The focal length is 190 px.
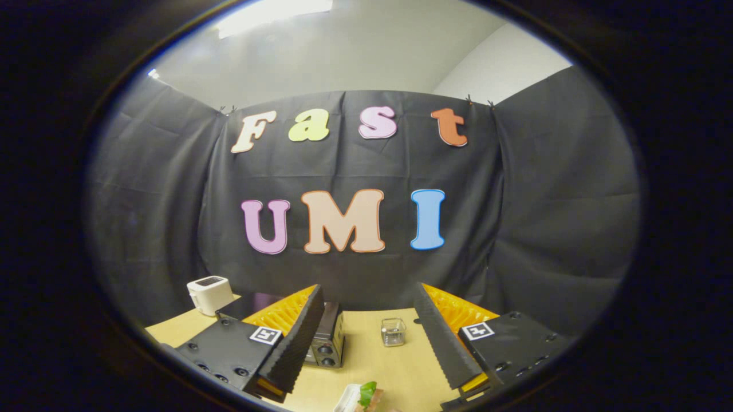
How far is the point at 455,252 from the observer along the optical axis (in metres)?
0.818

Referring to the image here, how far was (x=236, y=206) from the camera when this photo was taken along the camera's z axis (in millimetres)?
830

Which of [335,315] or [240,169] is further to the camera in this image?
[240,169]

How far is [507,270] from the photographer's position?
72.3 centimetres

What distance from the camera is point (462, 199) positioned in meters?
0.840

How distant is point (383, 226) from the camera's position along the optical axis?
0.823 metres

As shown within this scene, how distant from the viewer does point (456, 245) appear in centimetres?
81.9

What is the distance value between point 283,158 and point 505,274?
1.333 metres

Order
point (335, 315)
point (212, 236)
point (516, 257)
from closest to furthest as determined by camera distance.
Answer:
point (335, 315) → point (516, 257) → point (212, 236)

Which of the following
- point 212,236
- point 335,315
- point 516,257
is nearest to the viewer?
point 335,315

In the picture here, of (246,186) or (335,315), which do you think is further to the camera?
(246,186)

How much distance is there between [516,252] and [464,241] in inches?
11.60

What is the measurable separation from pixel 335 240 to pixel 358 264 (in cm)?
16.2

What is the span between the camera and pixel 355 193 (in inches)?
32.60

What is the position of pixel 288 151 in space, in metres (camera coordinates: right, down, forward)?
(-0.426, -0.364, 0.851)

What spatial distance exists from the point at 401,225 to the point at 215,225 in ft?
3.396

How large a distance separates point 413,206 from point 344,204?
1.018ft

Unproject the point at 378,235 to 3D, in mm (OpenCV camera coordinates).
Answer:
(33, 111, 820)

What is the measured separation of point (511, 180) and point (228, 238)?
61.84 inches

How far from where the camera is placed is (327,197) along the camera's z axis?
32.37 inches

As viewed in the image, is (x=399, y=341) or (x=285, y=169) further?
(x=285, y=169)

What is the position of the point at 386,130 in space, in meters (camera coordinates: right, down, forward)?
(0.078, -0.482, 0.858)

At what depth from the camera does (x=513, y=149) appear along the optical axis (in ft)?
2.392
